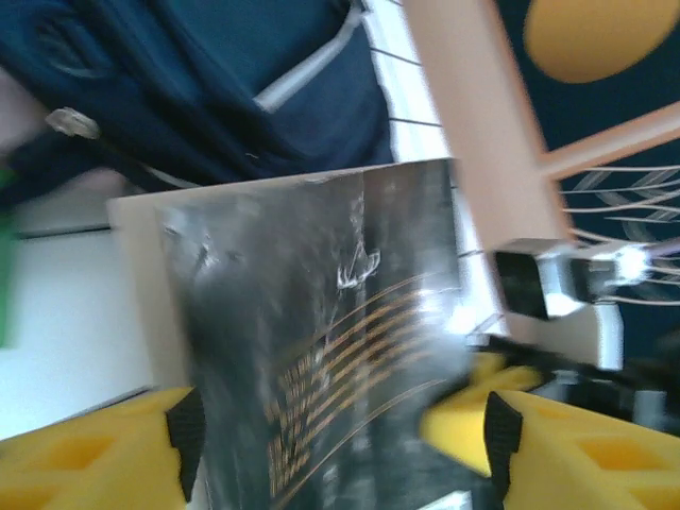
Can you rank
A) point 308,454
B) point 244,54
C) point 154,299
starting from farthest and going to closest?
1. point 244,54
2. point 308,454
3. point 154,299

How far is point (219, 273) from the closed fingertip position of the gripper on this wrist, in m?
0.069

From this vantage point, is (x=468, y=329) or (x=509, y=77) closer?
(x=468, y=329)

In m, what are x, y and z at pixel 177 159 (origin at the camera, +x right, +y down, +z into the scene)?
(-0.091, -0.056, 0.239)

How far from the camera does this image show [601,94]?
579mm

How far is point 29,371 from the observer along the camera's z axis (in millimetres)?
209

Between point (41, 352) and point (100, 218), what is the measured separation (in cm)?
8.2

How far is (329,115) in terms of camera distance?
12.15 inches

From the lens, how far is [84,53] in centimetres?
20.1

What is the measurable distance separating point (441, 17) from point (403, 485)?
2.377 feet

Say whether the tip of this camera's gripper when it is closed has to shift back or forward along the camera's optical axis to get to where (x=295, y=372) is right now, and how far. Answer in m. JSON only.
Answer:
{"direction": "forward", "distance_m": 0.064}

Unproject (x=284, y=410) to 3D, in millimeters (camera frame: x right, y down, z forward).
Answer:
(-20, 57, 157)

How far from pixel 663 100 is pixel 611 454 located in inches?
25.42

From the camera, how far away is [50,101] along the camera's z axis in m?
0.204

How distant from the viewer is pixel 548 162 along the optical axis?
63.3 cm

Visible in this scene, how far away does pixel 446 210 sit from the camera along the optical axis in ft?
0.626

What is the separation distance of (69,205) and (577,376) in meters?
0.291

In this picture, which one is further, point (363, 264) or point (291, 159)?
point (291, 159)

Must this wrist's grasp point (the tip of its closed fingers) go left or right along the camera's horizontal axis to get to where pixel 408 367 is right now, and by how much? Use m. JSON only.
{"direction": "right", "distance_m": 0.030}

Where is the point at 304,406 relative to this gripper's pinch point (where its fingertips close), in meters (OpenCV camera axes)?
(-0.014, 0.023, 0.068)

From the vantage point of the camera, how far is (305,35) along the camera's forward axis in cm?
30.0

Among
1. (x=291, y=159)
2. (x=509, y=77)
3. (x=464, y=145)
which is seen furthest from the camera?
(x=464, y=145)

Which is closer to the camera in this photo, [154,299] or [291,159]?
[154,299]

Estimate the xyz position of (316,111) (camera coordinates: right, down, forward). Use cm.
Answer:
(-1.5, -10.2, 29.3)

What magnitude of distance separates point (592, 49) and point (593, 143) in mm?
128

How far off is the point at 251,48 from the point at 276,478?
0.231m

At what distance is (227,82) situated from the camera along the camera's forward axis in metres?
0.226
